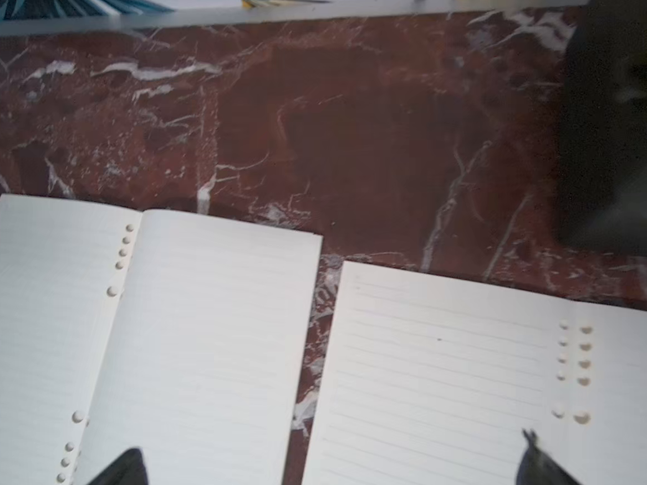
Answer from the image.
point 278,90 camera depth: 31.6 centimeters
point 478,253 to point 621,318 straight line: 8.9 centimeters
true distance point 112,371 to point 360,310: 18.9 centimeters
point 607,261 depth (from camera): 23.5 centimeters
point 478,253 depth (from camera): 25.1 centimeters
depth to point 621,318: 22.1 centimeters
